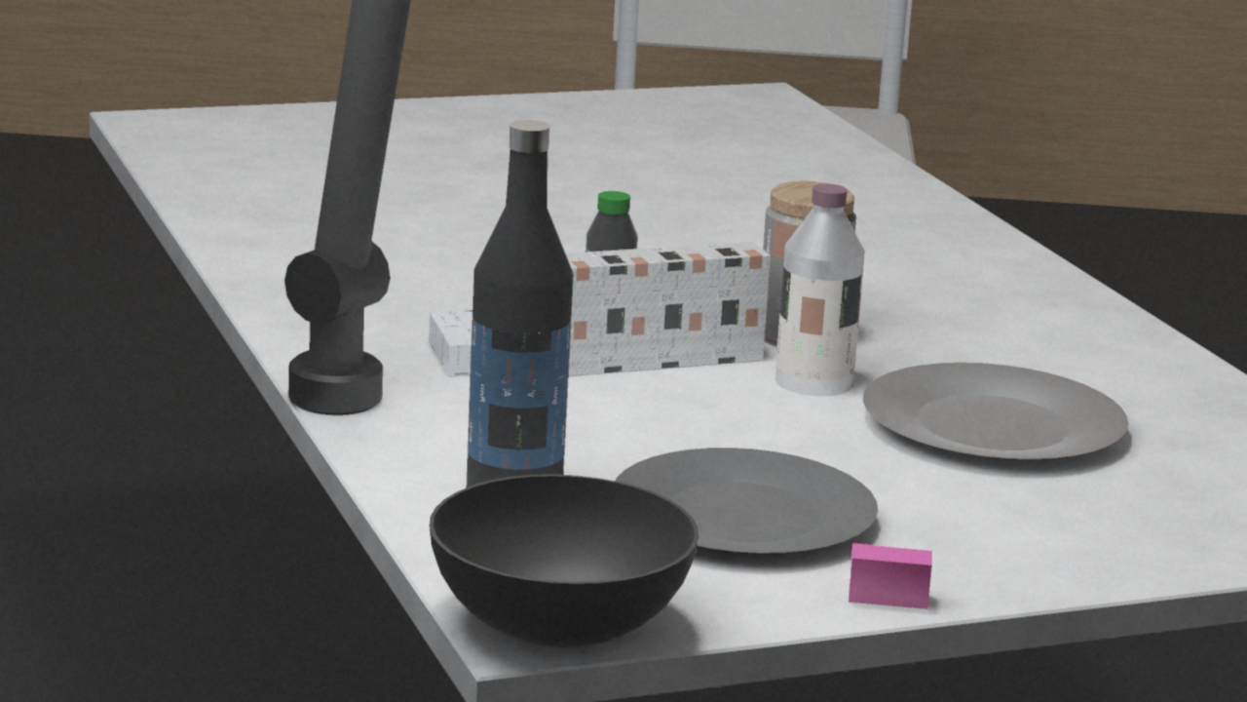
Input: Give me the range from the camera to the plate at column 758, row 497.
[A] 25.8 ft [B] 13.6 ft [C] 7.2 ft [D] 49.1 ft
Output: C
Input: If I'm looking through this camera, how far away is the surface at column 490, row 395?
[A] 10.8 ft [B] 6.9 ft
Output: B
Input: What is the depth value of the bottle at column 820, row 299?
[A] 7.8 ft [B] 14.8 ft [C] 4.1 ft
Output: A
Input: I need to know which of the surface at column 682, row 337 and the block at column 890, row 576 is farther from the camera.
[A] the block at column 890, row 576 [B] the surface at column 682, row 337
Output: B
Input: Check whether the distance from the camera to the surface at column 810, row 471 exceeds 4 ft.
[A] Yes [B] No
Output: A
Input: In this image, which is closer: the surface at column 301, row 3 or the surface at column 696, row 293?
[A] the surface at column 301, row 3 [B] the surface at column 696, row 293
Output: B
